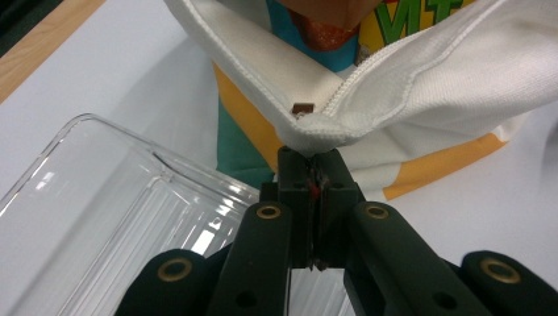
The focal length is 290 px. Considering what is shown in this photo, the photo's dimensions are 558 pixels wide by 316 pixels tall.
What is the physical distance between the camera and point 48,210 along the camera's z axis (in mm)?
209

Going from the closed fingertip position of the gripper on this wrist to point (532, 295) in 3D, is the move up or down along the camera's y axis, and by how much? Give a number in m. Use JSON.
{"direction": "down", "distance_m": 0.017}

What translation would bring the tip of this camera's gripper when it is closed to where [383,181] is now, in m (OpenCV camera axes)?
(0.048, 0.005, 0.044)

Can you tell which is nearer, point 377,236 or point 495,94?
point 377,236

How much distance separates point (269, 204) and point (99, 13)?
327 millimetres

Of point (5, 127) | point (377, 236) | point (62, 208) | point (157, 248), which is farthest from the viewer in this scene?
point (5, 127)

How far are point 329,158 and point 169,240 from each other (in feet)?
0.46

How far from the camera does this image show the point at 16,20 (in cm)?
135.2

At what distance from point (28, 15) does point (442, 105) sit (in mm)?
1888

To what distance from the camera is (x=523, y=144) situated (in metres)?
0.18

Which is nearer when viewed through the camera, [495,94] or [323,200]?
[323,200]

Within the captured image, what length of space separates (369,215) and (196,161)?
16.2 cm

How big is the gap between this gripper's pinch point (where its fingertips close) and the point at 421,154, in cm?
7.6

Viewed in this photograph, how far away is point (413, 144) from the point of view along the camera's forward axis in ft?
0.46

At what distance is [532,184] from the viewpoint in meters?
0.17

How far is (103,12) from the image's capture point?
0.29m

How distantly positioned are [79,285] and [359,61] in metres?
0.25

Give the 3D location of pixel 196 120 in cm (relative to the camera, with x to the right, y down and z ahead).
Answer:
(-6.5, -3.0, 22.5)

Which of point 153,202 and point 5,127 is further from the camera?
point 5,127

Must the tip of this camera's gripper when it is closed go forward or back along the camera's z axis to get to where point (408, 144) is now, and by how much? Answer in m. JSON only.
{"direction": "forward", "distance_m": 0.028}

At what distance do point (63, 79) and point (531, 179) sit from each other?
14.78 inches

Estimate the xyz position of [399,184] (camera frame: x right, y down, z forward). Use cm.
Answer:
(7.0, 1.6, 16.6)

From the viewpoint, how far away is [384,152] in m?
0.14

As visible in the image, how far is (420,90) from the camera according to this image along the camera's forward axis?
114 millimetres

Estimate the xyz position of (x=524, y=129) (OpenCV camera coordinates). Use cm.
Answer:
(16.3, -1.9, 18.9)

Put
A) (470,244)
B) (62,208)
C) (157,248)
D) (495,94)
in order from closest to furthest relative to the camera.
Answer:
(495,94) < (470,244) < (157,248) < (62,208)

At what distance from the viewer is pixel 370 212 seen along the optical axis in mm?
75
